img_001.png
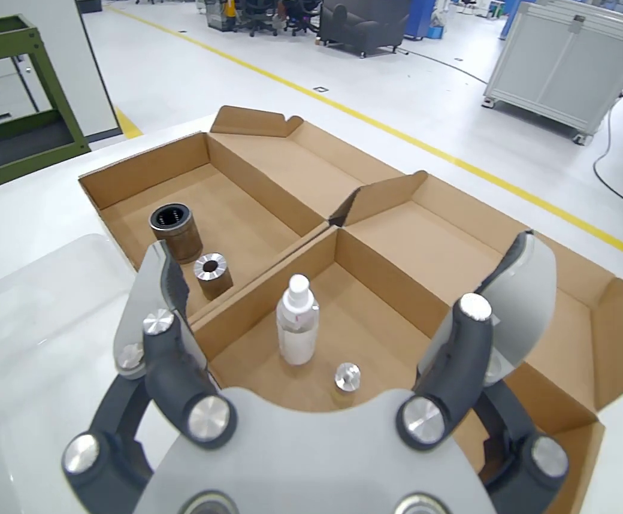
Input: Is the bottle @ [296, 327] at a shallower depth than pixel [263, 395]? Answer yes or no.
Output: Yes
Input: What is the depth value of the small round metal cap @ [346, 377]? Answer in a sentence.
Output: It's about 27.8 cm away.
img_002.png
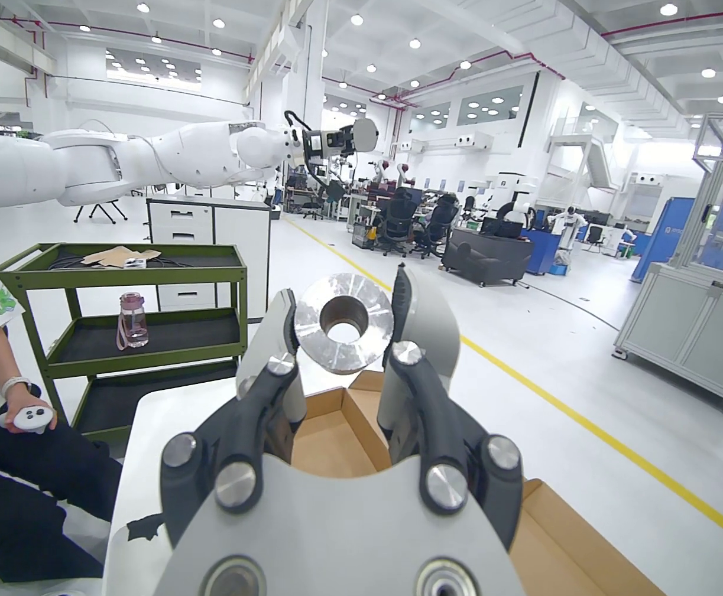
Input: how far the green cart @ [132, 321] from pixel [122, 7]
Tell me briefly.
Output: About 669.1 cm.
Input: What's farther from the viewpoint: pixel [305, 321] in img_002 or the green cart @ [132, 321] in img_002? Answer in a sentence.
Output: The green cart @ [132, 321] in img_002 is further.
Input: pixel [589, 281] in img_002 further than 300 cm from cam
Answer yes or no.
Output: Yes
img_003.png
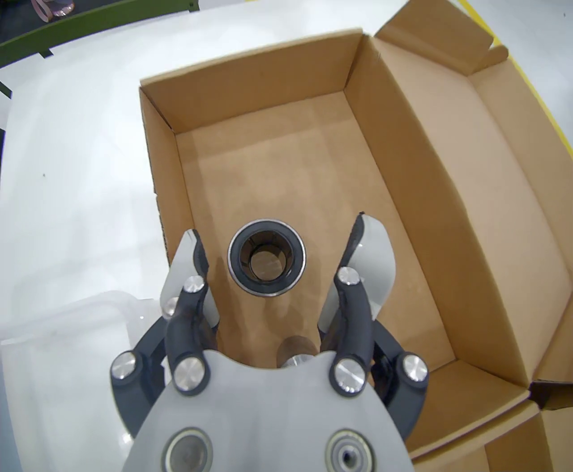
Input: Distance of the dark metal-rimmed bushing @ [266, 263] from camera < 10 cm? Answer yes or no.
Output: No
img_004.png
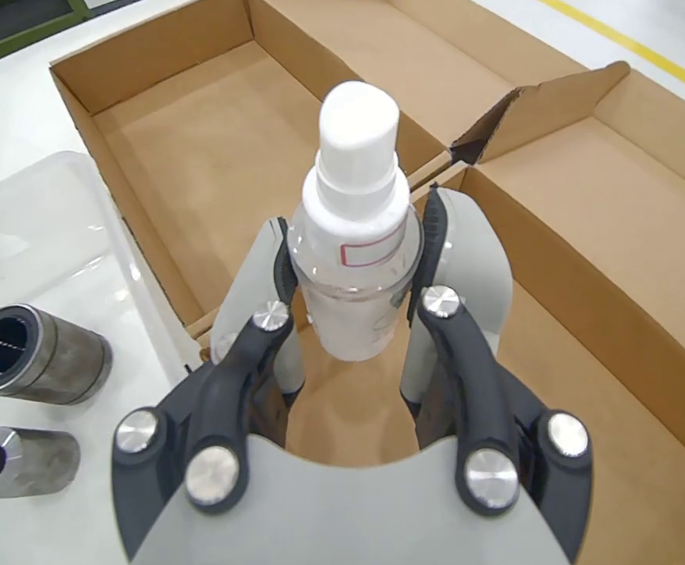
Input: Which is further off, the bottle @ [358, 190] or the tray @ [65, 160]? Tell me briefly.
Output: Looks like the tray.
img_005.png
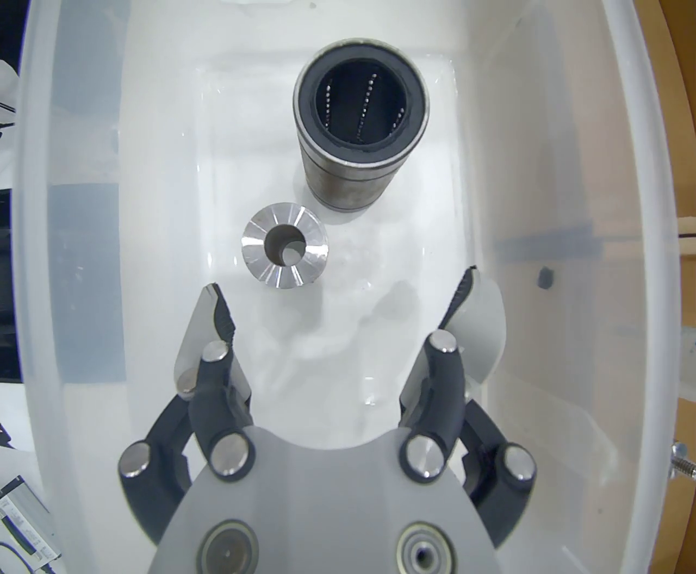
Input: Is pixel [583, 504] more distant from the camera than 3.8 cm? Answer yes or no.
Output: Yes
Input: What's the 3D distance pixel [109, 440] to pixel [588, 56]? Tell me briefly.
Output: Somewhere around 30.9 cm.
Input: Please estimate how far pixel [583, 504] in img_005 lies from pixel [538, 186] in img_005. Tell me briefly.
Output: Just about 13.3 cm.
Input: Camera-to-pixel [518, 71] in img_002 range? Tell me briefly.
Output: 513.2 cm, roughly.
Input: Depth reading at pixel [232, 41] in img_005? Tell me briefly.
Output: Depth: 15.4 cm.
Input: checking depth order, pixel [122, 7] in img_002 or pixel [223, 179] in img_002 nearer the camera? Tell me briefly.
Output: Pixel [223, 179] in img_002.
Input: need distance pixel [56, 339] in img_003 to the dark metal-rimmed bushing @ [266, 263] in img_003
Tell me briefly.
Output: Estimated: 21.5 cm.
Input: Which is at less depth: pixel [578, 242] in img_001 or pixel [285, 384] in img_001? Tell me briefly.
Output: pixel [285, 384] in img_001
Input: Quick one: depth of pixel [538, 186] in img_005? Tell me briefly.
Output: Somewhere near 11.1 cm.
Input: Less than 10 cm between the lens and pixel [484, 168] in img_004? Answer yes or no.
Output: No
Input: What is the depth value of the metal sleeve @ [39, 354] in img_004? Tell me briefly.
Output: Roughly 22.1 cm from the viewpoint.
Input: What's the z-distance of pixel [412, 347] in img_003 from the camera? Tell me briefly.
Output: 18.5 cm, roughly.
